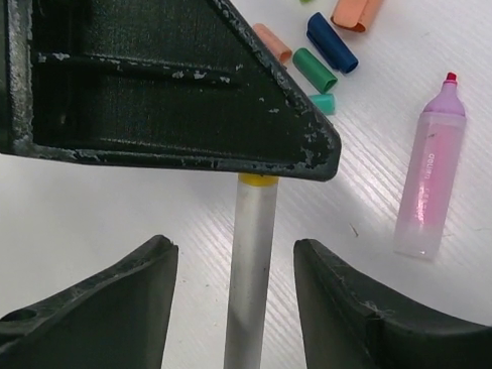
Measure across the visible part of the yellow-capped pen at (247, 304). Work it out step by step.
Actual size: about 1.2 cm
Opposite edges: (229, 302), (265, 306)
Apparent size = sqrt((265 - 229)^2 + (306 - 302)^2) = 36 px
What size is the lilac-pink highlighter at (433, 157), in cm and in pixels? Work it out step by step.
Actual size: about 10.2 cm
Opposite edges: (413, 255), (452, 73)
Apparent size = sqrt((452 - 413)^2 + (255 - 73)^2) = 186 px
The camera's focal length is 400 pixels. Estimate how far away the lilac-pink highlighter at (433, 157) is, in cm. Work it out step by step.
Distance = focal length * actual size / apparent size = 400 * 10.2 / 186 = 21.9 cm
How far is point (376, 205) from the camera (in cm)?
23.0
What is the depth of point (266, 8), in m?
0.27
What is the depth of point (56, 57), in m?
0.09
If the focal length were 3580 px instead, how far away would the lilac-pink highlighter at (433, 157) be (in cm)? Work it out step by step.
Distance = focal length * actual size / apparent size = 3580 * 10.2 / 186 = 196.3 cm
